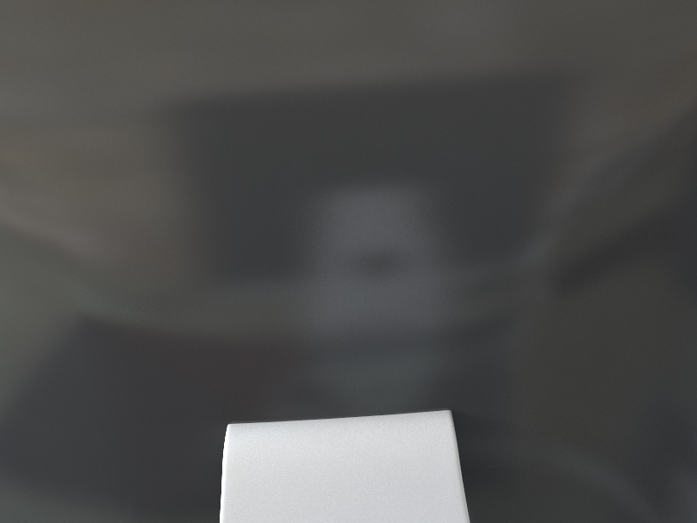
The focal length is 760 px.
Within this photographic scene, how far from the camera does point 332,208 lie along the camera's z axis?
0.33 m

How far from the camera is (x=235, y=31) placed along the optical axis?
1.05 feet

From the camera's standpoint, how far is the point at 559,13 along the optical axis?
1.02 ft

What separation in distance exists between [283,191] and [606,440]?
20 centimetres

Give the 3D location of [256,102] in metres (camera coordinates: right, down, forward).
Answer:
(-0.04, -0.07, 0.32)

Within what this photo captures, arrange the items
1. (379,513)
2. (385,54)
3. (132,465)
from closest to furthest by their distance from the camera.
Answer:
(385,54)
(379,513)
(132,465)

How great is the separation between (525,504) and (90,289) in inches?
9.2

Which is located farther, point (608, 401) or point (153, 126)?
point (608, 401)

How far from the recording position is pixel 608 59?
1.03 ft

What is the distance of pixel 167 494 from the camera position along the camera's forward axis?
38cm

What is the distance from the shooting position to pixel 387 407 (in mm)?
362

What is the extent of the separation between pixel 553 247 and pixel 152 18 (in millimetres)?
200

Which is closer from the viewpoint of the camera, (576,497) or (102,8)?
(102,8)

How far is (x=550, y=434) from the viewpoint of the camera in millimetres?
369

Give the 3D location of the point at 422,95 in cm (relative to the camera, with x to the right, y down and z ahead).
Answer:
(3, -7, 32)

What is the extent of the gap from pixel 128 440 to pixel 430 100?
0.21 meters

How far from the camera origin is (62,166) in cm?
33

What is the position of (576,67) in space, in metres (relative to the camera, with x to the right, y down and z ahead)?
(0.10, -0.08, 0.32)

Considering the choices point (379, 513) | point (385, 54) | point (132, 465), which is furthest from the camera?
point (132, 465)

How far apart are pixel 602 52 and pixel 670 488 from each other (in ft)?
0.73

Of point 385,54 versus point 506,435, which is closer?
point 385,54

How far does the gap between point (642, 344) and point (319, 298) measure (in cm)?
15

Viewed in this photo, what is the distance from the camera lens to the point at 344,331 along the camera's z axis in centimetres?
35
